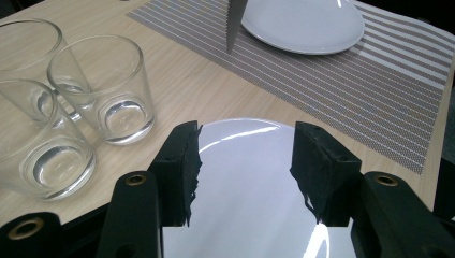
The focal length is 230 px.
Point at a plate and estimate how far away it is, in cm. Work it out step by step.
Pixel: (313, 27)
Endpoints: (245, 27), (364, 27)
Size in pixels = 364 - 245 = 119 px
True size ≈ 18.4 cm
Depth = focal length · true size / size in pixels = 230 · 18.4 / 119 = 35.6 cm
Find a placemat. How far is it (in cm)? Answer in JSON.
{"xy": [368, 88], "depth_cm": 30.7}
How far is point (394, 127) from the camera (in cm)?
27.3
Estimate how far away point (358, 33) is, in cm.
34.4
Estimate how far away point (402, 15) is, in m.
0.41
